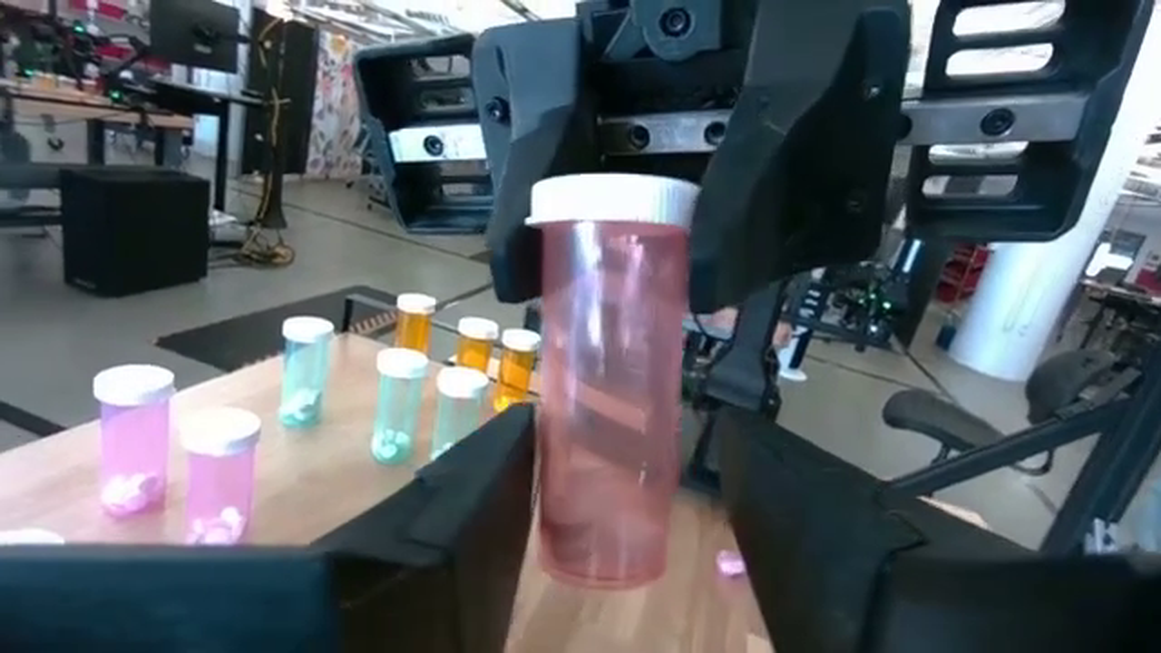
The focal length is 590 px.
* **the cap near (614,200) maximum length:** 0.028 m.
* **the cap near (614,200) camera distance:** 0.095 m.
